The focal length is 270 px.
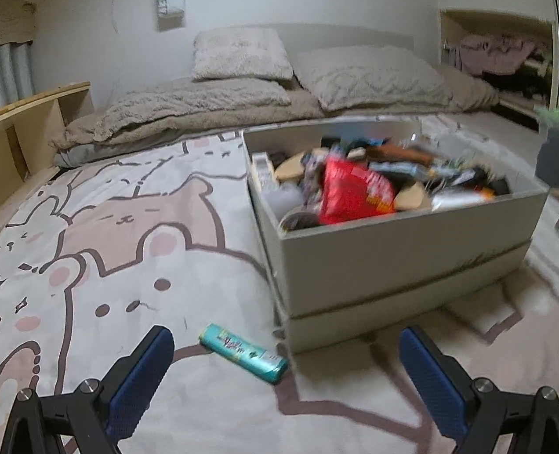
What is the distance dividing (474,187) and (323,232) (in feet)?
0.755

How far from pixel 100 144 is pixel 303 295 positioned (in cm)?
86.8

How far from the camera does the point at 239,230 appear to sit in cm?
36.3

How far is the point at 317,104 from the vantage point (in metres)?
0.869

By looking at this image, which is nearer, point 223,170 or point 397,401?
point 397,401

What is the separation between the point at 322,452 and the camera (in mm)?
128

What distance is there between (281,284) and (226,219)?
9.20 inches

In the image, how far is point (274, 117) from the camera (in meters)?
0.833

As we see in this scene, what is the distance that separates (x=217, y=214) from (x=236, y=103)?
0.566 m

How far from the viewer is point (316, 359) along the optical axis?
196 millimetres

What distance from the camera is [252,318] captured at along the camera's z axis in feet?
0.782

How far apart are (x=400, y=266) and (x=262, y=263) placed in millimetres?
168

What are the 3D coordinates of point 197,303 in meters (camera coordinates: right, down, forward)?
(-0.083, 0.076, 0.256)

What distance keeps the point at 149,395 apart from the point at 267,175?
241 millimetres

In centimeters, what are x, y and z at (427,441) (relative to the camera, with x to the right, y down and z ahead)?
(10.2, 14.4, 11.9)

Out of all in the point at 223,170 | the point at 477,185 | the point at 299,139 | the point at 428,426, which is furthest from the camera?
the point at 223,170

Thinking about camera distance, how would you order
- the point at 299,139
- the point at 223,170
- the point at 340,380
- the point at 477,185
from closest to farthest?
the point at 340,380, the point at 477,185, the point at 299,139, the point at 223,170

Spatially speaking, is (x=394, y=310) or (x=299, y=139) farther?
(x=299, y=139)

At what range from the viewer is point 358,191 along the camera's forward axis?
0.646 ft

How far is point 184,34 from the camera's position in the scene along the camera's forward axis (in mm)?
945

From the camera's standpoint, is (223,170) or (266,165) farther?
(223,170)

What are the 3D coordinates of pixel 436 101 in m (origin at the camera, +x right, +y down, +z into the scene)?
(0.658, -0.550, 0.916)

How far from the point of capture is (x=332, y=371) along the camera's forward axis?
185 mm
